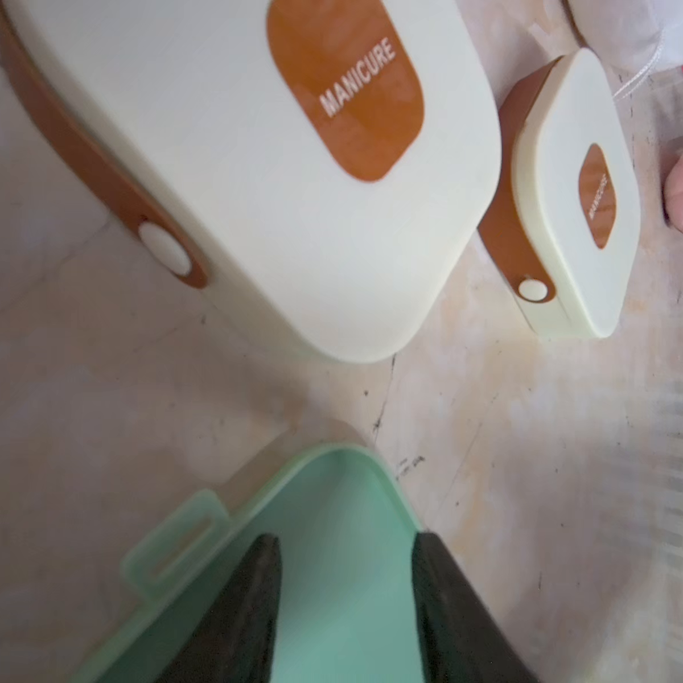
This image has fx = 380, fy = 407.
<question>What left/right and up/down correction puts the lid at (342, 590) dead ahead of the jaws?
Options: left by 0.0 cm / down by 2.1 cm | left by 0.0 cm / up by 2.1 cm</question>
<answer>left by 0.0 cm / down by 2.1 cm</answer>
